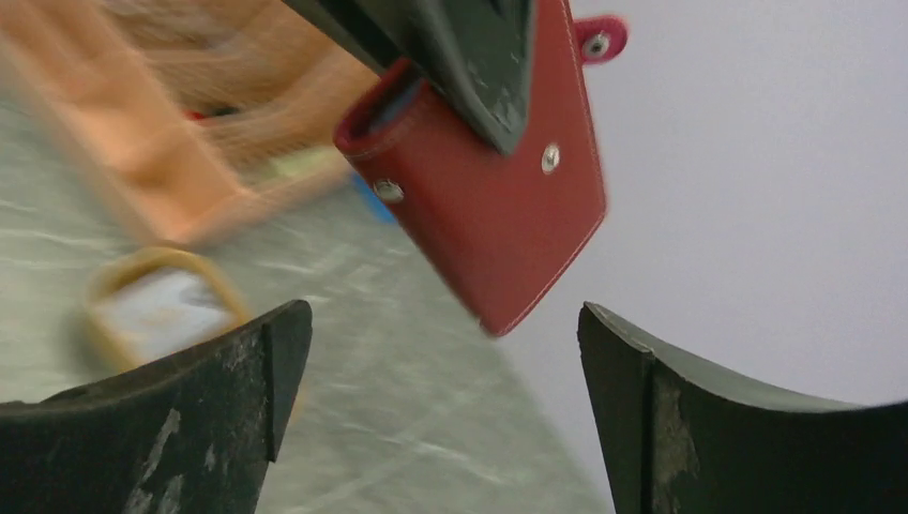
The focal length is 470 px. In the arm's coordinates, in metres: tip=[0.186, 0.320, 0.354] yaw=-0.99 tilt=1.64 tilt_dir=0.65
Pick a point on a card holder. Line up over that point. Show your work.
Card holder: pixel (499, 214)
Where the gripper would land: (444, 313)
Offset right in the picture ≈ -0.008 m, ignoring height (the point only appears right of the landing spot because of the viewpoint)
Offset up in the picture ≈ 0.017 m
Picture right, in the arm's axes = (cos(yaw), sin(yaw)) = (cos(-0.99), sin(-0.99)) = (0.549, -0.836)
Picture up, in the arm's axes = (-sin(yaw), cos(yaw)) = (0.836, 0.549)
Move = offset right · picture right + offset up · picture up = -0.008 · (0.549, -0.836) + 0.017 · (0.836, 0.549) = (0.010, 0.016) m
Target = tip + move = (0.186, 0.320) + (0.010, 0.016) = (0.196, 0.336) m
Distance to move = √(0.010² + 0.016²) = 0.019 m
Already lined up (within 0.02 m)? 0.019 < 0.02, so yes
